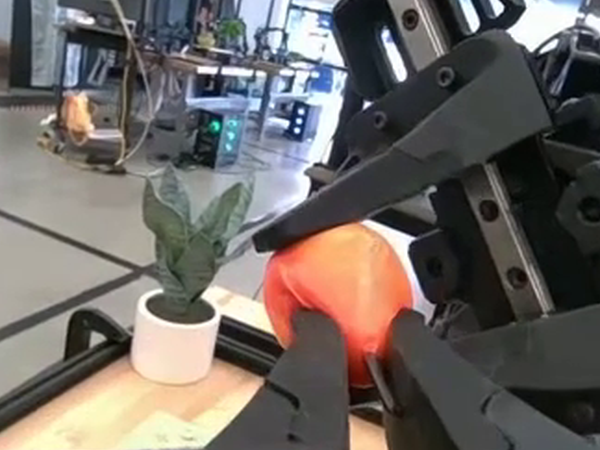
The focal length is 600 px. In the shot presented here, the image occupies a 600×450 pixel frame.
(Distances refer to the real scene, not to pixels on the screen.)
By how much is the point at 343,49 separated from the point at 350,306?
118 millimetres

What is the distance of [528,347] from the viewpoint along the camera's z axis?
134mm

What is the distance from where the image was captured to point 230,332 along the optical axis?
2.570 ft

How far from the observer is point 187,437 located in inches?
23.22

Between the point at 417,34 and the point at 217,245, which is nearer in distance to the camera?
the point at 417,34

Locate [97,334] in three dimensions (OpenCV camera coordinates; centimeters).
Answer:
(-25.9, 14.0, 77.0)

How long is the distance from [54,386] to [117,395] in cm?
6.3

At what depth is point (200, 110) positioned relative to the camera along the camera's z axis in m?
5.236

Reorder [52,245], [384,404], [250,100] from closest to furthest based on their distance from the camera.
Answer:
[384,404] < [52,245] < [250,100]

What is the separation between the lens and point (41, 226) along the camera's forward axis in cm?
321.1

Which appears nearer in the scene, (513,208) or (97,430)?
(513,208)

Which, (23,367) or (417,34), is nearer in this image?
(417,34)

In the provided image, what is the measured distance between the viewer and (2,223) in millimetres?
3151

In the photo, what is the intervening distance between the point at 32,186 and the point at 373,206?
4041 mm

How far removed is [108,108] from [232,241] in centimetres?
475.9

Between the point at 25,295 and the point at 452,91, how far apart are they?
8.673ft

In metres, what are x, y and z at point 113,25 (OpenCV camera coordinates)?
(-1.450, -1.561, 4.691)

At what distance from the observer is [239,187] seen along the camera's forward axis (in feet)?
2.129

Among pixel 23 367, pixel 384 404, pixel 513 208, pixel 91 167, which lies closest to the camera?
pixel 384 404

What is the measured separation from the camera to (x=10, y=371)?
2.011 meters

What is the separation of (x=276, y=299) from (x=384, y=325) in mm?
23

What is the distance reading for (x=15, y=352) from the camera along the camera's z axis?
210.9 centimetres

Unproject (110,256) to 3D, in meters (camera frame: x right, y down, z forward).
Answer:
(-0.960, 0.159, 3.048)
